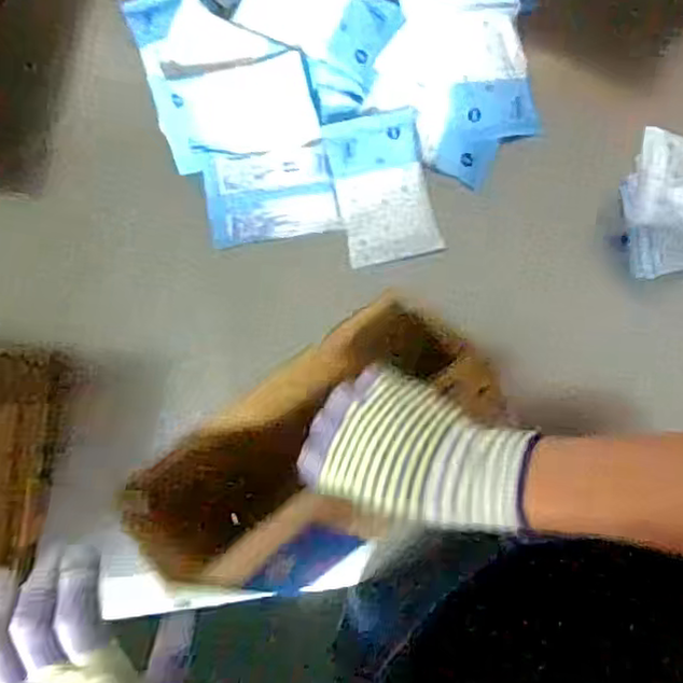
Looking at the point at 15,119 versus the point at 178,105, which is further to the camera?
the point at 15,119

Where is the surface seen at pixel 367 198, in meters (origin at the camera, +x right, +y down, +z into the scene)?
(0.031, -0.135, 0.637)

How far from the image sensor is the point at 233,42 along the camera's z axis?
0.65 metres

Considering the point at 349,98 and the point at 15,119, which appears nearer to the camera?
the point at 349,98

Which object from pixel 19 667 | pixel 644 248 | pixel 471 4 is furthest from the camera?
pixel 471 4

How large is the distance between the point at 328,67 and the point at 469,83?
0.13 meters

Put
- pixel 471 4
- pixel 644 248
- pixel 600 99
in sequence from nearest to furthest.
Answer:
pixel 644 248
pixel 471 4
pixel 600 99

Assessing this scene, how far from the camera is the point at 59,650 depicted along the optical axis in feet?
1.40

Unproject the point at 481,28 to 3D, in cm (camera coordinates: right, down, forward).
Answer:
(13.5, -29.9, 62.0)

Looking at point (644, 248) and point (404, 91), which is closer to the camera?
point (644, 248)

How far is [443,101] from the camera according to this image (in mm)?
631

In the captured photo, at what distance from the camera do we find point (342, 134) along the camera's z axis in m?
0.65

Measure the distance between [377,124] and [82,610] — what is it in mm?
439

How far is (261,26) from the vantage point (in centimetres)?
64.0

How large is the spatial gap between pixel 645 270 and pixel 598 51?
1.363ft

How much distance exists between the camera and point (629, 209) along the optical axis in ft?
1.84

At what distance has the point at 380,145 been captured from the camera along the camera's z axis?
627 millimetres

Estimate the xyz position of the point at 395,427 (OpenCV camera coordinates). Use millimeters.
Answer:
(41, 55, 462)

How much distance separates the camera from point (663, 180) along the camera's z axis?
1.668ft

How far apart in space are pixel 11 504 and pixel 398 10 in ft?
1.85

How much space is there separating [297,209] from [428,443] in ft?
0.96

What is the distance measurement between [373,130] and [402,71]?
0.218 feet

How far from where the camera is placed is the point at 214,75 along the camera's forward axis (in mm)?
635
